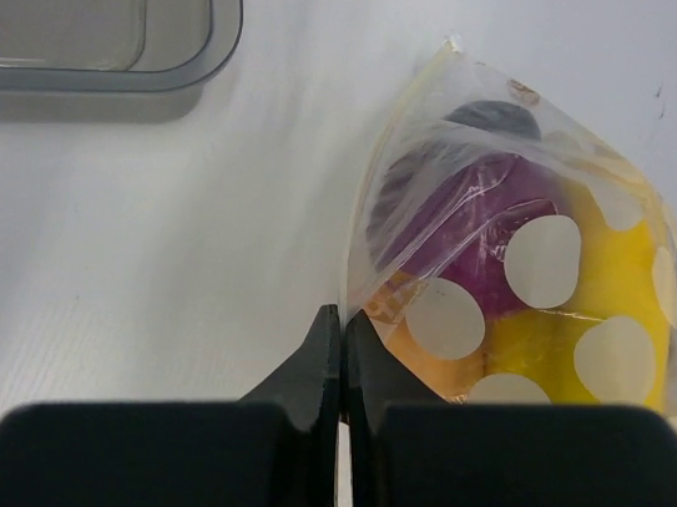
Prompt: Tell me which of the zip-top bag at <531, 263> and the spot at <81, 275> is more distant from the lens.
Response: The spot at <81, 275> is further.

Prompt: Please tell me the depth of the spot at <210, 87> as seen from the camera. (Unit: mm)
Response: Somewhere near 309 mm.

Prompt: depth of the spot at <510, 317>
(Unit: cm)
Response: I'd estimate 16.5 cm.

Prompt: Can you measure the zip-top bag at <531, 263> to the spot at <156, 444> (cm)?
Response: Straight line: 15.8 cm.

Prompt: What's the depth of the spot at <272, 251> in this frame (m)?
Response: Estimated at 0.295 m.

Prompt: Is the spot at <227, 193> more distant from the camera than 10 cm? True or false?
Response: True.

